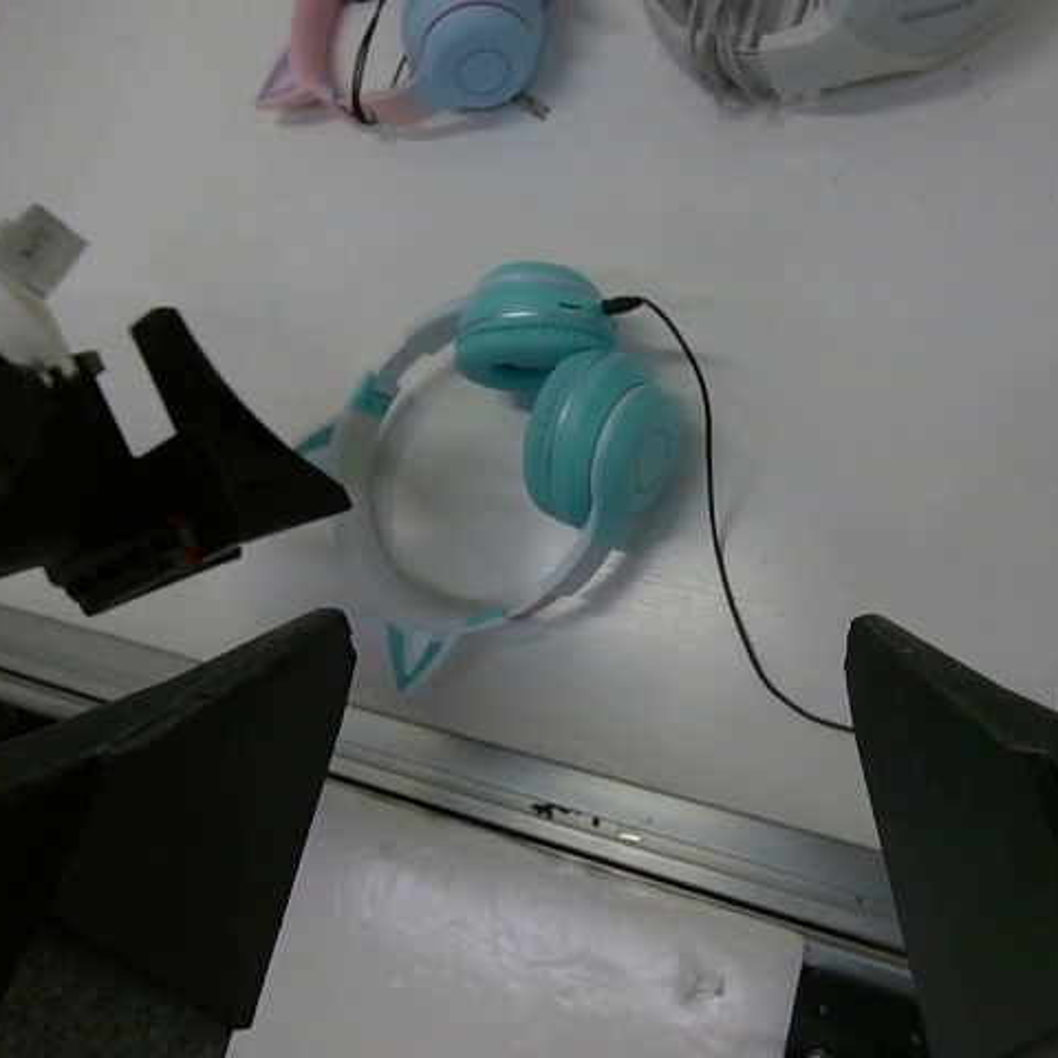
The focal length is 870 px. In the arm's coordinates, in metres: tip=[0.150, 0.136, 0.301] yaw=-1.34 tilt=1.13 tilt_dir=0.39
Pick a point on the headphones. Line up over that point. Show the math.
Headphones: pixel (532, 331)
Where the gripper would land: (806, 698)
Gap right in the picture ≈ -0.114 m
Gap up in the picture ≈ 0.174 m
Picture right, in the arm's axes = (cos(yaw), sin(yaw)) = (cos(-1.34), sin(-1.34)) = (0.229, -0.973)
Picture up, in the arm's axes = (-sin(yaw), cos(yaw)) = (0.973, 0.229)
Move = gap right × picture right + gap up × picture up = -0.114 × (0.229, -0.973) + 0.174 × (0.973, 0.229) = (0.143, 0.151) m
New position = tip + move = (0.150, 0.136) + (0.143, 0.151) = (0.293, 0.287) m
Distance to move = √(0.143² + 0.151²) = 0.208 m
Lined up already (within 0.02 m)? 0.208 ≥ 0.02, so no
